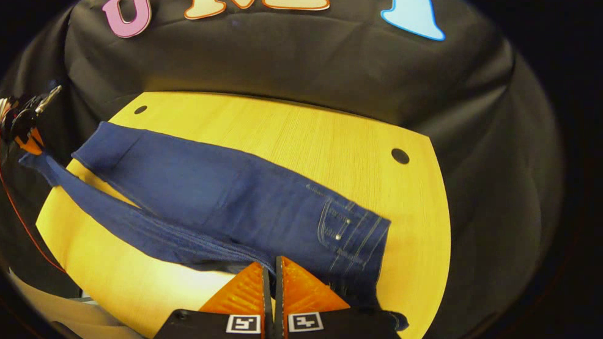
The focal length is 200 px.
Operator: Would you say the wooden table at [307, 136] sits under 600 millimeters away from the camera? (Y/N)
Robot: Y
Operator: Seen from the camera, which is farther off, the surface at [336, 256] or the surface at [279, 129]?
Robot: The surface at [279, 129]
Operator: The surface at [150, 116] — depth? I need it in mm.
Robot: 475 millimeters
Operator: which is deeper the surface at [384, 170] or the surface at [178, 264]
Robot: The surface at [384, 170]
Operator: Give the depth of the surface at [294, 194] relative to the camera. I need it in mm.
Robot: 351 millimeters
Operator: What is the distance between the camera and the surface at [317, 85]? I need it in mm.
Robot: 447 millimeters
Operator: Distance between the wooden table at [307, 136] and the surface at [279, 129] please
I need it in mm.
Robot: 72 millimeters
